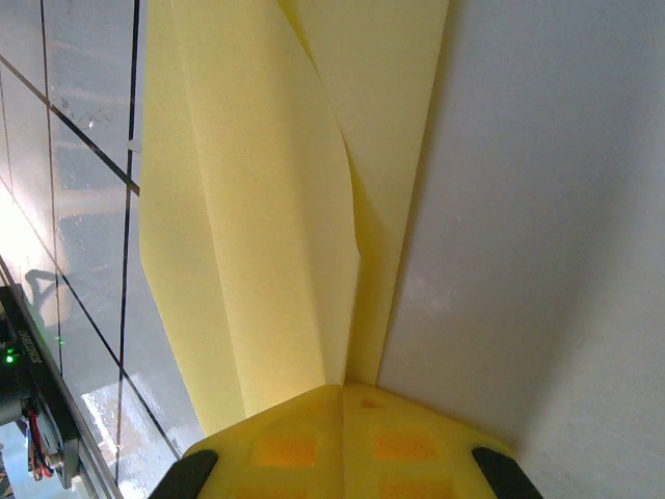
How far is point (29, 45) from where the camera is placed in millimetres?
213

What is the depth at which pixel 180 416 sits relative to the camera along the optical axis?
163 millimetres

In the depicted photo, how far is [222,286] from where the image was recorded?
11.8 centimetres

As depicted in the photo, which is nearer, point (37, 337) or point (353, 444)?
point (353, 444)

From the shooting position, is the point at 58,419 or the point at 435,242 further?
the point at 58,419

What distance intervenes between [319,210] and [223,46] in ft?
0.155

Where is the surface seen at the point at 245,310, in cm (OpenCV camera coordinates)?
(-2.3, 1.5, 11.0)

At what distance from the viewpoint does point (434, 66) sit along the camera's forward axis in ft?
0.218

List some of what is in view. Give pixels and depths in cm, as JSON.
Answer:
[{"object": "paper", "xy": [260, 209], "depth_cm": 9.8}]

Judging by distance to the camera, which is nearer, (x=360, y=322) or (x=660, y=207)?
(x=660, y=207)

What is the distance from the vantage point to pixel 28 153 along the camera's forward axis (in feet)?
0.833

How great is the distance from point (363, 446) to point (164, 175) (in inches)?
4.13

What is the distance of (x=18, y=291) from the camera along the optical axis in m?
0.364

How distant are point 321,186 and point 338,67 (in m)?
0.023

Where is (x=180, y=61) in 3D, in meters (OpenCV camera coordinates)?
(-0.042, -0.053, 0.112)

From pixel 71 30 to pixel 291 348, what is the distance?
0.168 m

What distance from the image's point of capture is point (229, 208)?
0.106 metres

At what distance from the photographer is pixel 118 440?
0.750ft
